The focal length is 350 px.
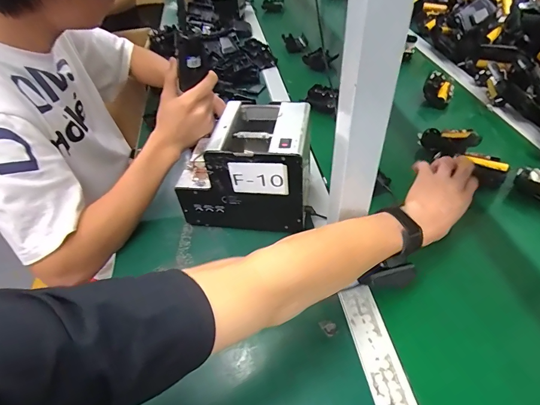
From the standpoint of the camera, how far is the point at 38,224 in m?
0.442

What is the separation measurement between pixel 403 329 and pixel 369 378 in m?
0.105

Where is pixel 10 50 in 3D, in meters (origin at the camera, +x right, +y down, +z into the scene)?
(-0.354, -0.207, 0.473)

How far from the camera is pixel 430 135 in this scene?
0.631 m

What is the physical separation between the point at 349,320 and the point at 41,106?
1.671 feet

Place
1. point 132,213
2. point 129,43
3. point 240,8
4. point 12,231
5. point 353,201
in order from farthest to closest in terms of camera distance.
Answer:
point 240,8 → point 129,43 → point 132,213 → point 12,231 → point 353,201

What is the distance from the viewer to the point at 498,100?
71.8 centimetres

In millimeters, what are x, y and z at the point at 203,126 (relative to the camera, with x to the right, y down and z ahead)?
(-106, -120, 549)

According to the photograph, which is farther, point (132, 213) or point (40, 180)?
point (132, 213)

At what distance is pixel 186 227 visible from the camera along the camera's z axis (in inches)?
20.98

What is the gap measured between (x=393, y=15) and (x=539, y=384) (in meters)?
0.435

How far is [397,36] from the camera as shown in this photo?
0.271m

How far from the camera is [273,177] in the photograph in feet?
1.440

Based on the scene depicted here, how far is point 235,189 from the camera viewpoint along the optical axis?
46.3 cm

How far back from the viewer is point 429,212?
0.425 m

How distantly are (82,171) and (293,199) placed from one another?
0.372 m

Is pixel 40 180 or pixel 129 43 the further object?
pixel 129 43

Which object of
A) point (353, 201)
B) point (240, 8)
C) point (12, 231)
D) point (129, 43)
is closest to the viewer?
point (353, 201)

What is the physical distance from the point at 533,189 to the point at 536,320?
0.692 ft

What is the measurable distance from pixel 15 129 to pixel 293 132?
33.9 cm

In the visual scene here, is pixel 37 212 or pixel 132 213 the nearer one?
pixel 37 212

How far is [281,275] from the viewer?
0.281 m

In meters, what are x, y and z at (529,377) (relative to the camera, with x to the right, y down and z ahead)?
(0.303, 0.205, 0.404)
